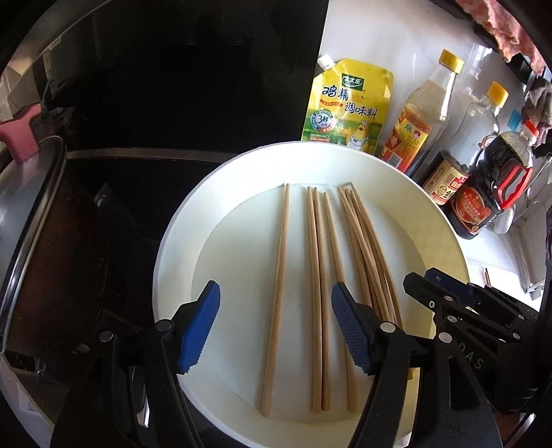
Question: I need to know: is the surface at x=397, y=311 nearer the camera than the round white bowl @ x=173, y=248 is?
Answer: Nope

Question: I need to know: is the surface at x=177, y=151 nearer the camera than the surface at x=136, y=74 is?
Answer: Nope

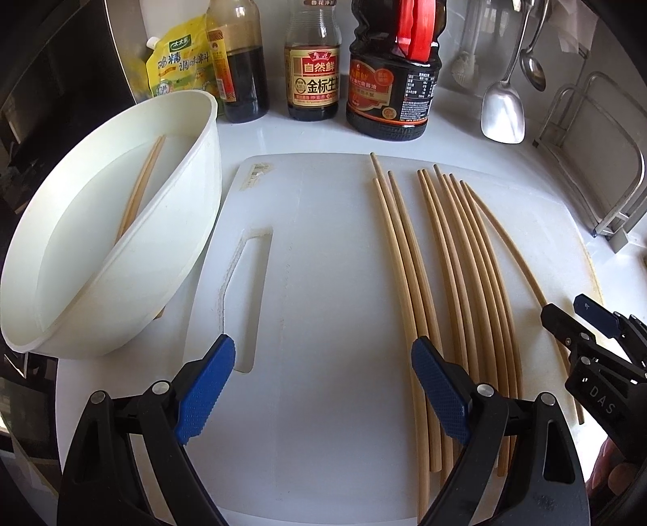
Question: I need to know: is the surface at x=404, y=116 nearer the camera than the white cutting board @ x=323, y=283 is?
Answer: Nope

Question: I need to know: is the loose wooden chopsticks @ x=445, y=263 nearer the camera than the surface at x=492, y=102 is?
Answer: Yep

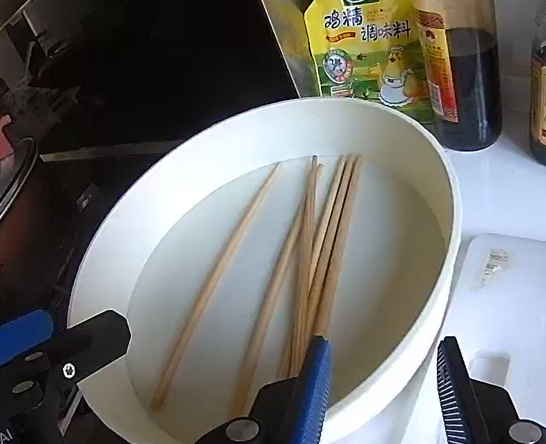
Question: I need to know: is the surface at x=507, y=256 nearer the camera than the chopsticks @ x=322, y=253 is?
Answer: Yep

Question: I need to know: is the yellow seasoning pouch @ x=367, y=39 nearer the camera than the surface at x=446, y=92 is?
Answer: Nope

